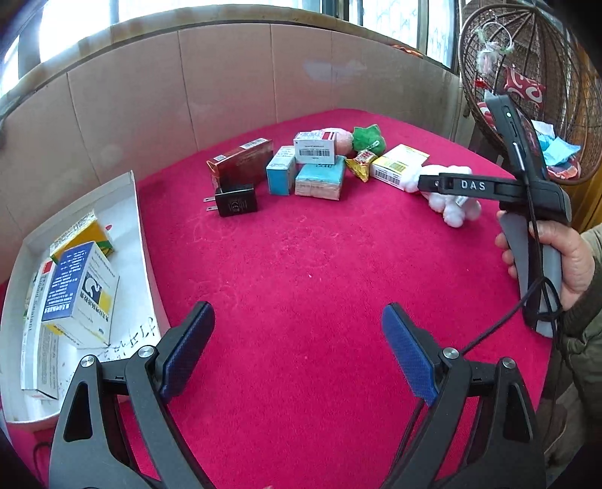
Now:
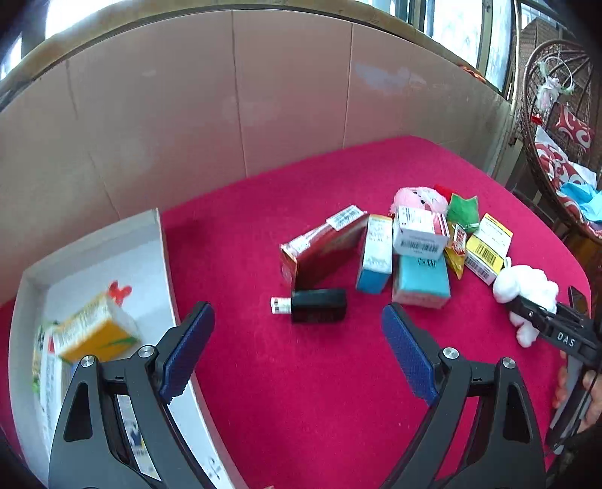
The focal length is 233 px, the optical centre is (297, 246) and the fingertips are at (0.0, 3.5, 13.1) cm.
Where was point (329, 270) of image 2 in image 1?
[249, 183]
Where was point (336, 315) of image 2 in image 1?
[249, 201]
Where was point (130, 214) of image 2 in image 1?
[111, 178]
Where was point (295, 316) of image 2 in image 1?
[220, 206]
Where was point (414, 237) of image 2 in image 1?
[308, 145]
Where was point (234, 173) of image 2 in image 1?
[188, 149]
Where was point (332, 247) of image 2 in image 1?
[245, 162]
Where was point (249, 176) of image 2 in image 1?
[200, 150]
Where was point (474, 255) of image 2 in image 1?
[381, 167]
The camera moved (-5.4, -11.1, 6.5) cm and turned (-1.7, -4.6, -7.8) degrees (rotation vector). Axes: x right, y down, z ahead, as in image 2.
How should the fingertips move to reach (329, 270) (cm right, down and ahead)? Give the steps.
Match in image 1: (249, 183)
Lens distortion: small
Corrected for the turn = (249, 183) rotated by (1.7, 4.6, 7.8) degrees = (277, 172)
Parallax in y = 172 - 270 = -98 px
Pixels from centre = 172 - 246 = -74 px
Depth = (focal length · move down - pixels from centre · move ahead) / parallax = (233 · (-11.1) - (-74) · 6.5) / (-98) = (-2586.3 - (-481)) / (-98) = -2105.3 / (-98) = 21.5 cm
Right of the camera = (x - centre x) · depth / focal length = (329 - 297) · 21.5 / 233 = 3.0 cm
Down from the camera = (y - centre y) · depth / focal length = (270 - 246) · 21.5 / 233 = 2.2 cm
Offset = (right, down, depth) - fingertips = (3.0, 2.2, 21.5) - (0.0, 3.5, 13.1) = (3.0, -1.3, 8.4) cm
If I closed now, would that point be between the fingertips? no
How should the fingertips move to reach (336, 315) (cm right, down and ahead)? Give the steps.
Match in image 1: (249, 201)
Lens distortion: small
Corrected for the turn = (249, 201) rotated by (1.7, 4.6, 7.8) degrees = (275, 190)
Parallax in y = 190 - 315 = -125 px
Pixels from centre = 190 - 246 = -56 px
Depth = (focal length · move down - pixels from centre · move ahead) / parallax = (233 · (-11.1) - (-56) · 6.5) / (-125) = (-2586.3 - (-364)) / (-125) = -2222.3 / (-125) = 17.8 cm
Right of the camera ≈ 3.1 cm
Down from the camera ≈ 5.5 cm
Offset = (right, down, depth) - fingertips = (3.1, 5.5, 17.8) - (0.0, 3.5, 13.1) = (3.1, 2.0, 4.7) cm
If I closed now, would that point be between the fingertips? no
